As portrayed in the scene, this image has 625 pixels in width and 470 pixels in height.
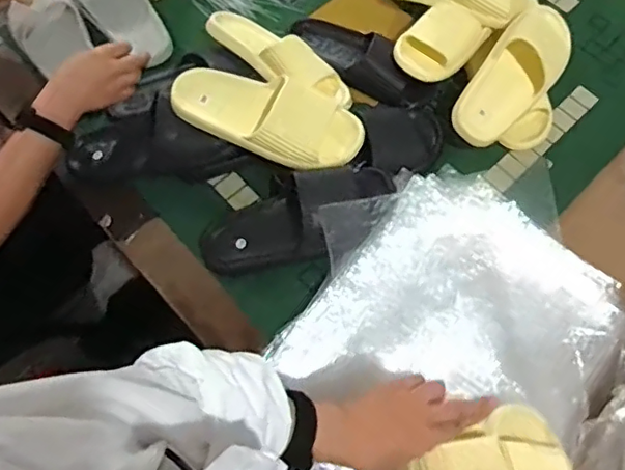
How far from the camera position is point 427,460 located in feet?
1.919

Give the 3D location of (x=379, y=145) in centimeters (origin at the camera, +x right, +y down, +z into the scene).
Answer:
(9.6, -12.6, 80.8)

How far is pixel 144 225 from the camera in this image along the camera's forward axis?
83.3 centimetres

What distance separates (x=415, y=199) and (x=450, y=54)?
0.237 metres

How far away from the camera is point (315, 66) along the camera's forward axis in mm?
859

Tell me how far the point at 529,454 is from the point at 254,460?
1.228ft

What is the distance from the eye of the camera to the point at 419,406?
553mm

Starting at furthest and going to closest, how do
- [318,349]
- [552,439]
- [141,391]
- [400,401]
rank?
[318,349], [552,439], [400,401], [141,391]

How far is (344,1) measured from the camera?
971 mm

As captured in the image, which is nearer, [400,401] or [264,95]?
[400,401]

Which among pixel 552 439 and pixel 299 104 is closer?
pixel 552 439

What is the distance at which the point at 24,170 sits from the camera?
76.2 cm

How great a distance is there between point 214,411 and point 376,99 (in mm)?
576

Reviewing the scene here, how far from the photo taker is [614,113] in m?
0.860

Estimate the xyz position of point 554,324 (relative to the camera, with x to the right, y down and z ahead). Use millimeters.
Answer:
(308, 114, 724)

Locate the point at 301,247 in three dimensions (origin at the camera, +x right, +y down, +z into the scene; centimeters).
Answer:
(-1.4, 1.6, 75.8)

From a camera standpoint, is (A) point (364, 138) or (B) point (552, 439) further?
(A) point (364, 138)

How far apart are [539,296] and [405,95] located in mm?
351

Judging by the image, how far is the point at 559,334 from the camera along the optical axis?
0.718 meters

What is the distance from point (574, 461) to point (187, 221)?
58.3 centimetres

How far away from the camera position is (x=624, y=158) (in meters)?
0.838

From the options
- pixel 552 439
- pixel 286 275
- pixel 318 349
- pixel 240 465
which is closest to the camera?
pixel 240 465

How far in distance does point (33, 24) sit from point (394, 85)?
564mm
